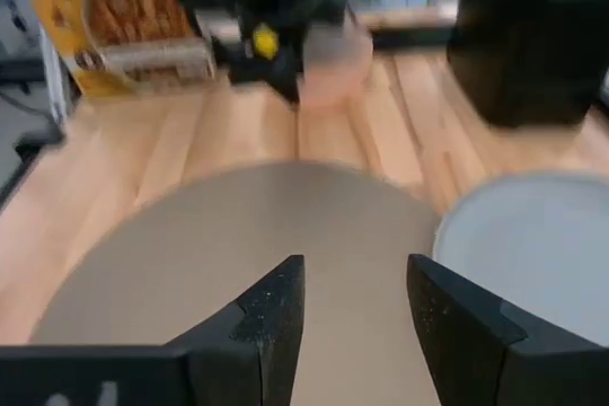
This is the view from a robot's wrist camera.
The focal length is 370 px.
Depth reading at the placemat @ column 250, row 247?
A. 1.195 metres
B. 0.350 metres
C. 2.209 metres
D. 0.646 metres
B
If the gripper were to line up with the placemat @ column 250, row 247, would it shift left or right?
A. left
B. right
A
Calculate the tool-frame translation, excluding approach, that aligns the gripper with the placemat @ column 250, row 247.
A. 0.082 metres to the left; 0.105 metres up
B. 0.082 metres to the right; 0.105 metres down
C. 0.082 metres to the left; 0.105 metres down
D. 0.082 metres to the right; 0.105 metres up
C
